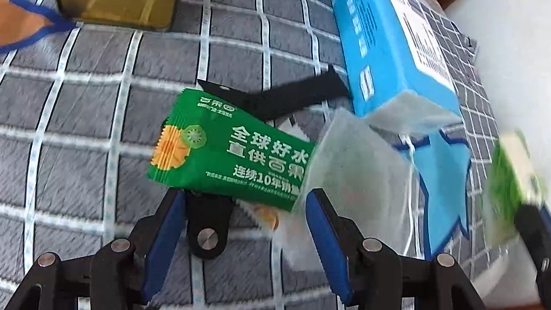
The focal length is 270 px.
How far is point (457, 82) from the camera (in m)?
0.299
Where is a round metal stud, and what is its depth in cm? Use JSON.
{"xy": [208, 238], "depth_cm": 11.9}
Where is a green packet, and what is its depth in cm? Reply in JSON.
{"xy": [212, 147], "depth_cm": 12.0}
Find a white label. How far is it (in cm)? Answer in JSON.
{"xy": [423, 44], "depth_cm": 16.8}
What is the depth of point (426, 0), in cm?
41.1
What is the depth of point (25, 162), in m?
0.097
